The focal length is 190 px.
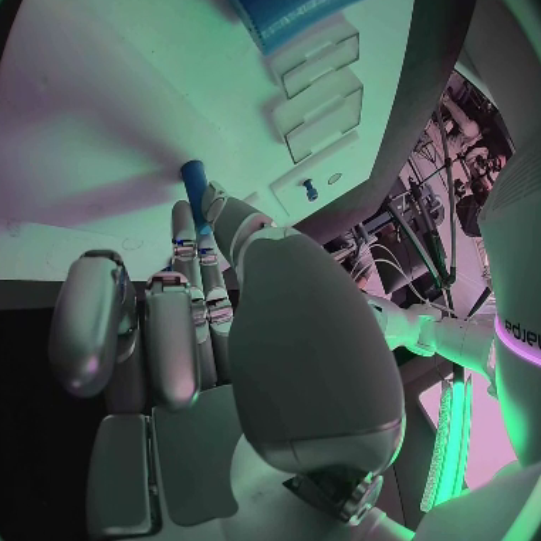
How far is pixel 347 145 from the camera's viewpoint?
196 mm

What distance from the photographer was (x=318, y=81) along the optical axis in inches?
4.01

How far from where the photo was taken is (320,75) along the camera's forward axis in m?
0.10

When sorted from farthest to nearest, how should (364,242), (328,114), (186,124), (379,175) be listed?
(364,242), (379,175), (328,114), (186,124)

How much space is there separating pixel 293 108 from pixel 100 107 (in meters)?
0.12

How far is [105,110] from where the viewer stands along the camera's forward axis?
0.06m

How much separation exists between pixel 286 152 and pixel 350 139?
0.08m

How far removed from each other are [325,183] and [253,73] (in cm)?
19.0

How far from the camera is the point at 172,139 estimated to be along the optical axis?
0.343 ft

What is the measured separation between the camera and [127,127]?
79mm

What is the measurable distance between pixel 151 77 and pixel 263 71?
66 millimetres

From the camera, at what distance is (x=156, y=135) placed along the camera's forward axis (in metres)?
0.10

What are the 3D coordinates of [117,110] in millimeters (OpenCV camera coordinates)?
(-78, -69, 66)

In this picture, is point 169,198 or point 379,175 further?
point 379,175

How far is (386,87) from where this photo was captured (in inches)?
5.46

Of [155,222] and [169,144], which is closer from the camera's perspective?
[169,144]

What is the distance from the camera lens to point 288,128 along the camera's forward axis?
0.12 m

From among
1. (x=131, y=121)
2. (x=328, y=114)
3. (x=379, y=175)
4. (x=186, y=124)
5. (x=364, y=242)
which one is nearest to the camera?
(x=131, y=121)

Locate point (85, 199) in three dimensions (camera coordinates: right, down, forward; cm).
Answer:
(-13.2, -4.2, 9.4)

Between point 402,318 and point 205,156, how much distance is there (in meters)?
0.48

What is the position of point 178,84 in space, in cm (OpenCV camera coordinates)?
(-4.8, -8.2, 7.7)

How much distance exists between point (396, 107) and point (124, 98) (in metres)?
0.27

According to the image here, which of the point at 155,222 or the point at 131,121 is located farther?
the point at 155,222
